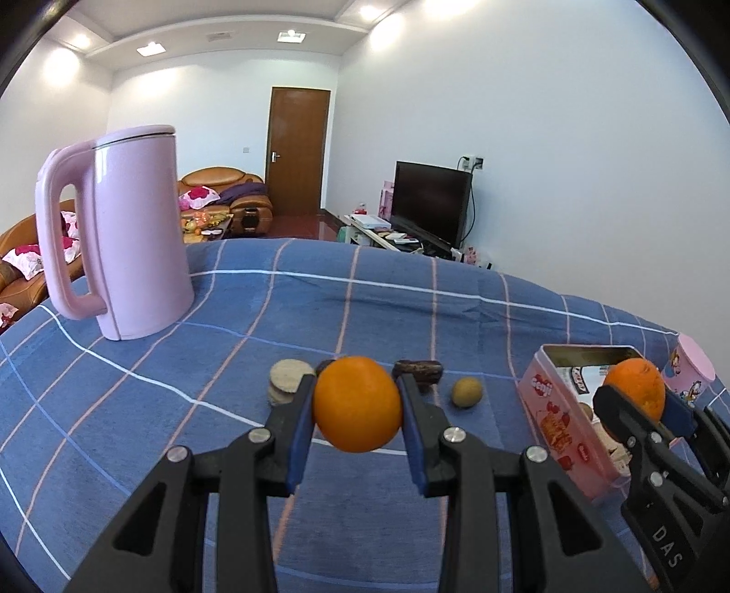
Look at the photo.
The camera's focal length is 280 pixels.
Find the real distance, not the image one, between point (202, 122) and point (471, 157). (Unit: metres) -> 3.637 m.
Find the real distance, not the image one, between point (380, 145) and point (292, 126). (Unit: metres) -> 1.905 m.
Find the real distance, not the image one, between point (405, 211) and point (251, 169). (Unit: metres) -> 2.807 m.
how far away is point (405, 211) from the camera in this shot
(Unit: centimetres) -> 187.2 cm.
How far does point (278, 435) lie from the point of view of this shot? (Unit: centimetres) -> 7.7 cm.
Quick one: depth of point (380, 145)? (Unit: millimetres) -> 2366 mm.
